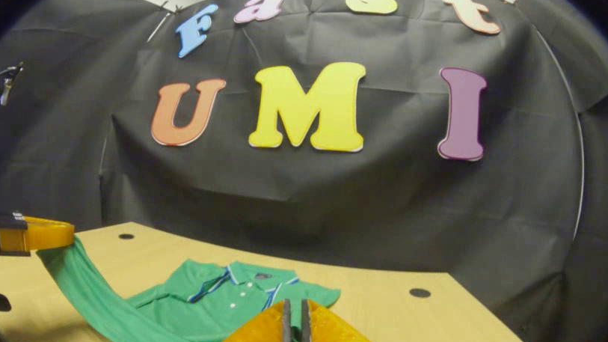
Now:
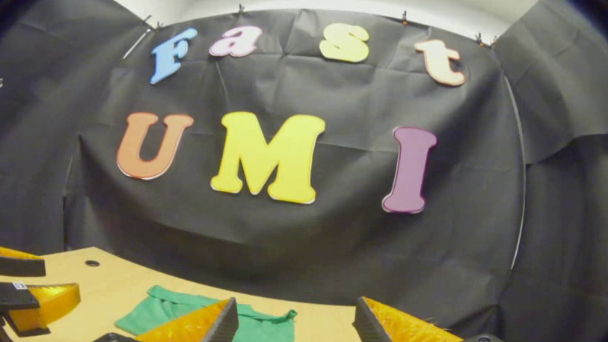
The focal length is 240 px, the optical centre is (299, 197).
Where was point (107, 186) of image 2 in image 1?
[142, 158]
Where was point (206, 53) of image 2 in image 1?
[230, 22]
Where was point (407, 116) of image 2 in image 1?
[451, 60]
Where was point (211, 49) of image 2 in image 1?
[235, 18]
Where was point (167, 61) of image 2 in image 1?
[193, 35]
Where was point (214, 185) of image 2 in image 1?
[252, 142]
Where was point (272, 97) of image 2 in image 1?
[305, 50]
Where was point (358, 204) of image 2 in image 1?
[411, 149]
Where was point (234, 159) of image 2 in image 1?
[272, 112]
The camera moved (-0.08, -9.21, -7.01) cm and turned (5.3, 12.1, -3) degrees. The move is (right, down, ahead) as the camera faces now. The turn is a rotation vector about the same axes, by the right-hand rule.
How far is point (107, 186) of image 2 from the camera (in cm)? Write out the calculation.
Match in image 1: (142, 158)
Lens distortion: too large to triangulate
Estimated depth ≈ 72.6 cm
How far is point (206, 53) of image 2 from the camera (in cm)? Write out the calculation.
Match in image 1: (230, 22)
Lens distortion: too large to triangulate
Estimated depth ≈ 81.0 cm
